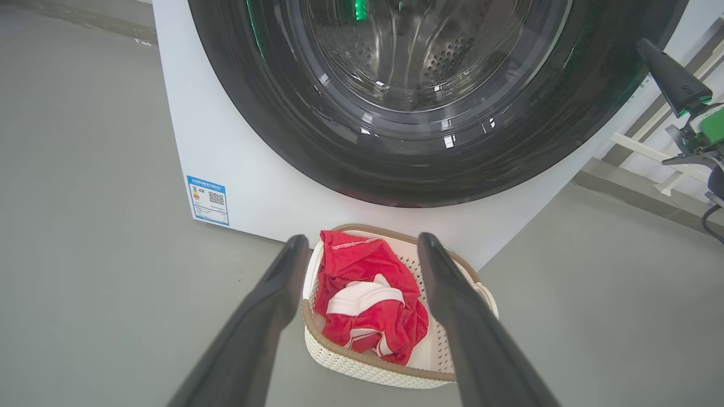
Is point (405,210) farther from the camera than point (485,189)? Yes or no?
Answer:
yes
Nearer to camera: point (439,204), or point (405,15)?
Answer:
Pretty sure it's point (405,15).
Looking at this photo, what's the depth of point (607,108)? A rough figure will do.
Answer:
0.30 m from the camera.
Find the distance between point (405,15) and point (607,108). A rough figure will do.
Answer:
approx 0.26 m
